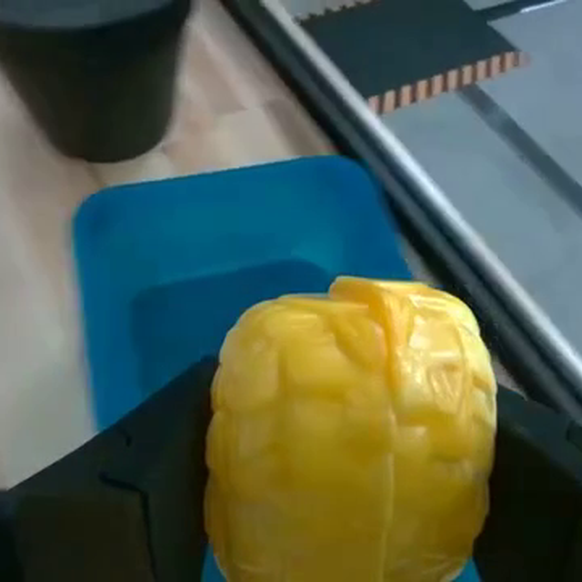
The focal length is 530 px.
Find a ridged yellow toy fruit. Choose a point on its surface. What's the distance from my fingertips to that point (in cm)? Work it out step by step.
Where the fingertips would meet: at (338, 378), depth ~ 10.9 cm
Ridged yellow toy fruit: at (353, 427), depth ~ 7.1 cm
Ahead = object depth - fingertip depth = 7.1 - 10.9 = -3.8 cm
Right of the fingertips ~ -0.2 cm
Down from the fingertips ~ 0.0 cm
Total distance = sqrt(ahead**2 + right**2 + down**2) = sqrt((-3.8)**2 + (-0.2)**2 + 0.0**2) = 3.8 cm
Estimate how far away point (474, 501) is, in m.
0.077
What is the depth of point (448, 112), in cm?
160.6
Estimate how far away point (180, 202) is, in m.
0.230
